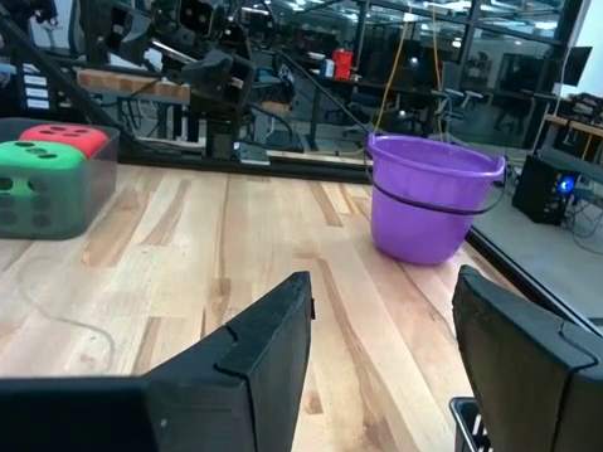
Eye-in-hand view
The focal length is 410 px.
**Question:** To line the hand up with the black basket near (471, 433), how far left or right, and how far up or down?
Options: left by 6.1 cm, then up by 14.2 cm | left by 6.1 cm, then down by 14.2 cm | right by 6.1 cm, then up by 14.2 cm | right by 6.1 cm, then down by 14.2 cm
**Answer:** right by 6.1 cm, then down by 14.2 cm

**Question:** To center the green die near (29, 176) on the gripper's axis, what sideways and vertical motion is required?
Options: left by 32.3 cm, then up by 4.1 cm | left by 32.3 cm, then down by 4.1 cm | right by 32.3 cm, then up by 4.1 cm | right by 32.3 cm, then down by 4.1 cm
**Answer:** left by 32.3 cm, then down by 4.1 cm

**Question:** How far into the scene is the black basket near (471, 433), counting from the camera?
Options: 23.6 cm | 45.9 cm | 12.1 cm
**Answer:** 23.6 cm

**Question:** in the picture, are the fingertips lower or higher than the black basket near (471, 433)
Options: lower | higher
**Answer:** higher

